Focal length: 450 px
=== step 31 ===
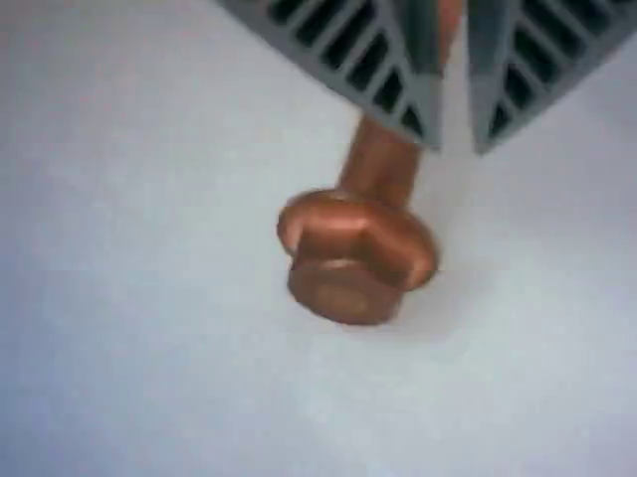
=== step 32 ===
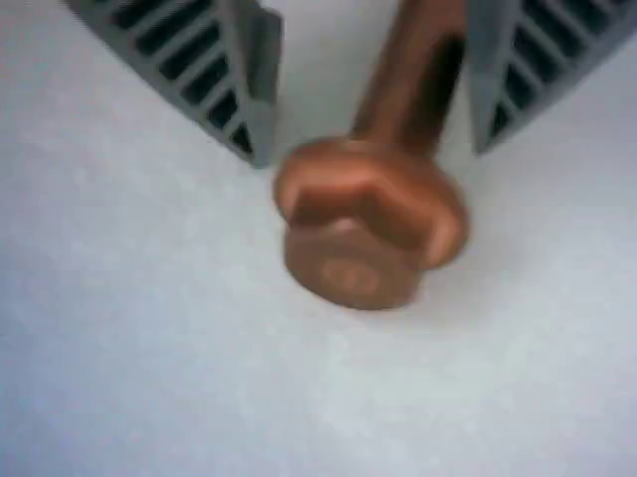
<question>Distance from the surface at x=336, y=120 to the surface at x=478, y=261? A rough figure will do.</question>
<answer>roughly 6 centimeters</answer>
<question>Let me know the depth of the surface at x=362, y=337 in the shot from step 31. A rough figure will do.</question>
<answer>roughly 17 centimeters</answer>
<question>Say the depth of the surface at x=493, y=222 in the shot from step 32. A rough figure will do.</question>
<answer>roughly 13 centimeters</answer>
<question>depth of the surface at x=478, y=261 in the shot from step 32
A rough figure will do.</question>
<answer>roughly 13 centimeters</answer>
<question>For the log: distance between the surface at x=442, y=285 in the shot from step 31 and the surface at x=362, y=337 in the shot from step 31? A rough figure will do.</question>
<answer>roughly 4 centimeters</answer>
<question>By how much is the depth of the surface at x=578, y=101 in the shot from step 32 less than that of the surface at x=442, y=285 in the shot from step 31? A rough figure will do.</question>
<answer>5 centimeters</answer>
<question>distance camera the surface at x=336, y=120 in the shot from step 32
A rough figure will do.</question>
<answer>roughly 12 centimeters</answer>
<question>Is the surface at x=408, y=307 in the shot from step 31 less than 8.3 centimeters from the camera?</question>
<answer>no</answer>
